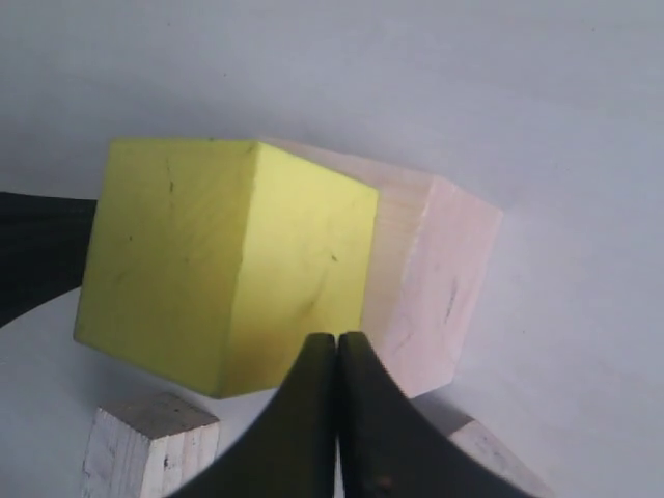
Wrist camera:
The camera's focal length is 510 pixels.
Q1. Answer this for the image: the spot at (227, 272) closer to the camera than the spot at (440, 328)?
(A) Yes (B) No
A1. A

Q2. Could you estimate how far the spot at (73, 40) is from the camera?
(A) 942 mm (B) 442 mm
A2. B

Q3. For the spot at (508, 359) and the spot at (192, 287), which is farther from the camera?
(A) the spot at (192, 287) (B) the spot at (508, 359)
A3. B

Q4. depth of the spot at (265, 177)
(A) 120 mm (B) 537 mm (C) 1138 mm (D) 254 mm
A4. A

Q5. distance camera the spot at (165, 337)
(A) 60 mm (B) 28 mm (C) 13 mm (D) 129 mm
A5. D

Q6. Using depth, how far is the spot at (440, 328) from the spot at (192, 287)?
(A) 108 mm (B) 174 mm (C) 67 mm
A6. A

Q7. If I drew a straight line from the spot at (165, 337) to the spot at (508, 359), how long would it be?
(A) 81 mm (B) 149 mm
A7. B

